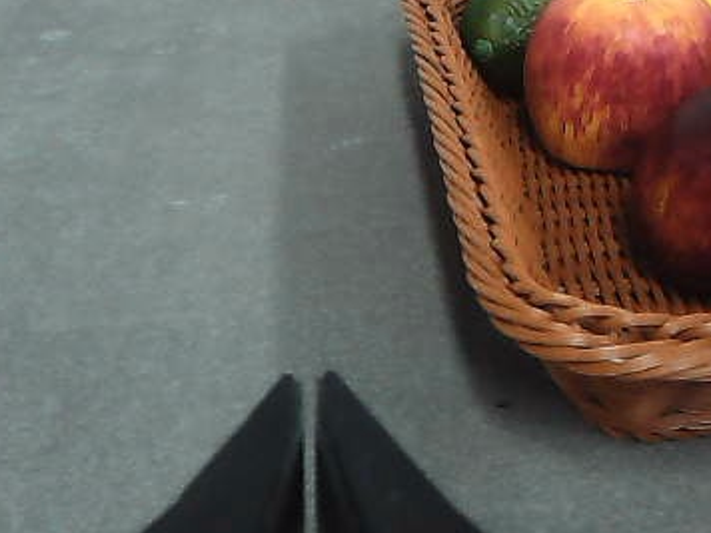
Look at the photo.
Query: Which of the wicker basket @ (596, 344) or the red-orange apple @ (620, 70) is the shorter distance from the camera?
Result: wicker basket
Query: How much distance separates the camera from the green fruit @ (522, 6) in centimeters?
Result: 37.4
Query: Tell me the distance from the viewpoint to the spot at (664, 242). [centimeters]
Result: 28.1
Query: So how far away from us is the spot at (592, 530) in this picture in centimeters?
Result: 24.5
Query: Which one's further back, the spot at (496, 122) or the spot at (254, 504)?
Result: spot at (496, 122)
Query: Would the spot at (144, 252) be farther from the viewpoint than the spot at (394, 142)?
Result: No.
